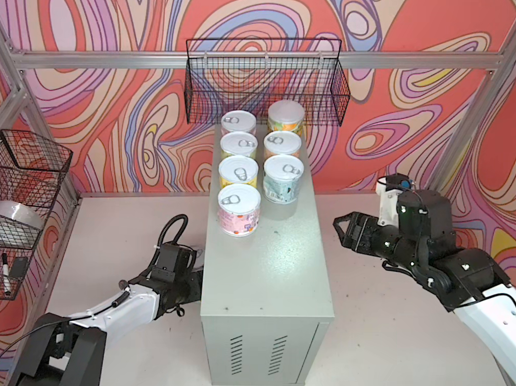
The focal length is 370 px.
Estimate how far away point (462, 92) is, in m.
1.018
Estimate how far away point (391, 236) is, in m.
0.611
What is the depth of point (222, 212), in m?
0.651
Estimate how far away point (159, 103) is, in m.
1.032
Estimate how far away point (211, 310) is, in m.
0.584
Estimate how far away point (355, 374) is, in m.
0.867
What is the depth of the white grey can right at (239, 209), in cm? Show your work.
Edge pixels: (218, 209), (260, 209)
Actual span ≈ 7.3 cm
Span in pixels = 260 - 218 = 42 px
Depth = focal length × actual span / span in pixels = 370 × 7.3 / 42 = 64.3 cm
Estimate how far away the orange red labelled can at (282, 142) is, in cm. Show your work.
Edge pixels: (263, 142), (300, 142)
Actual span ≈ 7.6 cm
Span in pixels = 300 - 263 = 37 px
Depth = focal length × actual span / span in pixels = 370 × 7.6 / 37 = 76.0 cm
